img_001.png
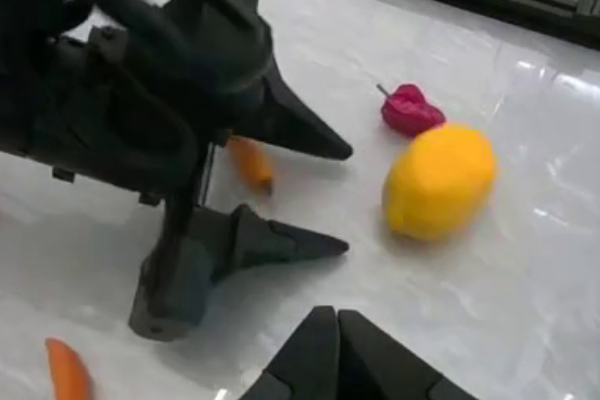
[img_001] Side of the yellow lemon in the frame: right.
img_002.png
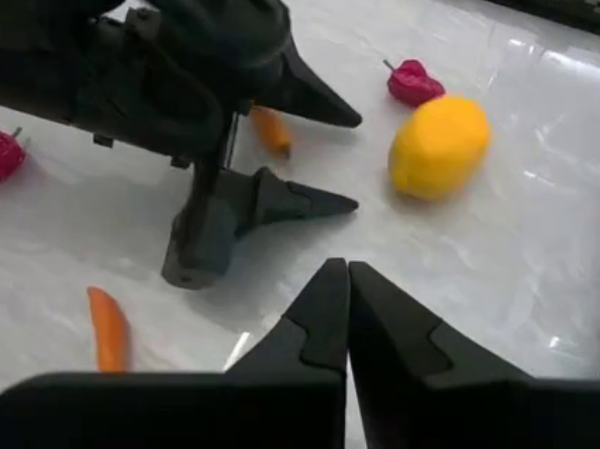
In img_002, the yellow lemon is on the right.
